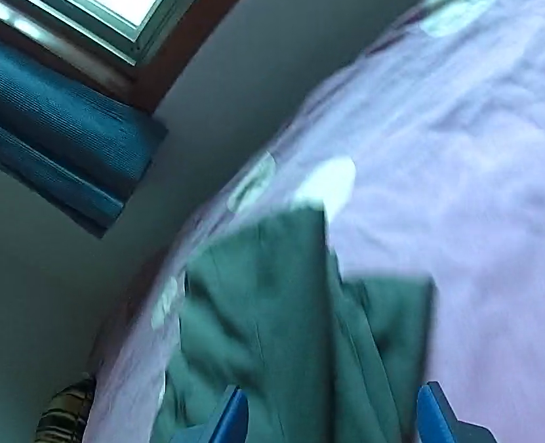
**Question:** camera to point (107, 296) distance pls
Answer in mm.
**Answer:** 1326 mm

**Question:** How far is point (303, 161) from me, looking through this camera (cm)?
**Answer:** 46.8 cm

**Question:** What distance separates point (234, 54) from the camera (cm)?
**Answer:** 73.9 cm

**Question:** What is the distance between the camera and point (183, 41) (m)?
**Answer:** 0.741 m

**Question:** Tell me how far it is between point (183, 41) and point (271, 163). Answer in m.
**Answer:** 0.386 m

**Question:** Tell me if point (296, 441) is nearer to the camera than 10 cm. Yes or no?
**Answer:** No

